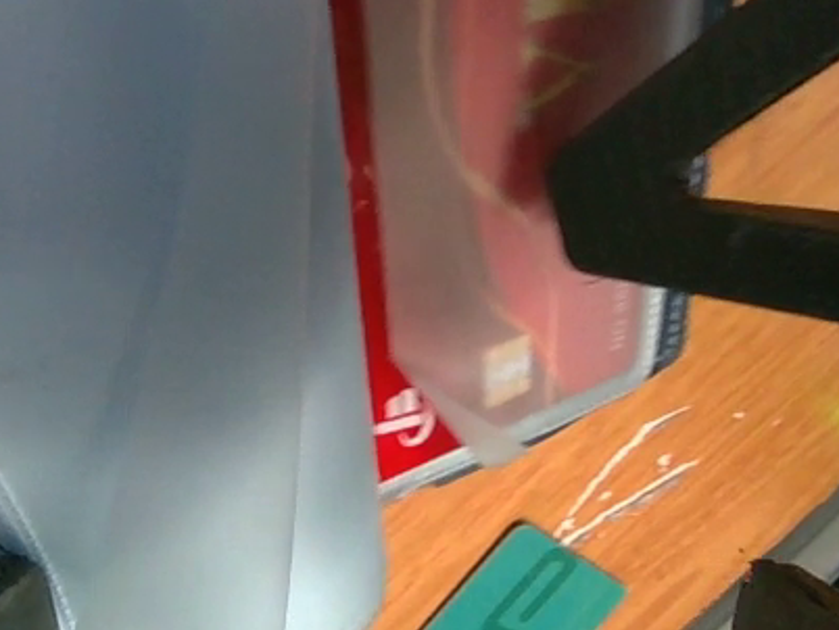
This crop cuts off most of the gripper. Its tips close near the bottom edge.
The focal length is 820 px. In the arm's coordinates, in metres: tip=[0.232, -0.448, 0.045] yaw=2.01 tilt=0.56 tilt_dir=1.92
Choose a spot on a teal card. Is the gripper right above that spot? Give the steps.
Teal card: pixel (531, 603)
Going straight down, the gripper lands at: (301, 483)
Error right in the image ≈ 0.053 m
Error up in the image ≈ -0.060 m
Image right, in the arm's axes = (cos(yaw), sin(yaw)) = (cos(2.01), sin(2.01)) = (-0.425, 0.905)
Image up, in the arm's axes = (-sin(yaw), cos(yaw)) = (-0.905, -0.425)
Move = error right × image right + error up × image up = 0.053 × (-0.425, 0.905) + (-0.060) × (-0.905, -0.425) = (0.032, 0.073) m
Goal = tip + move = (0.232, -0.448) + (0.032, 0.073) = (0.264, -0.375) m
Distance to move = √(0.032² + 0.073²) = 0.080 m
Lined up (within 0.02 m)? 0.080 ≥ 0.02, so no
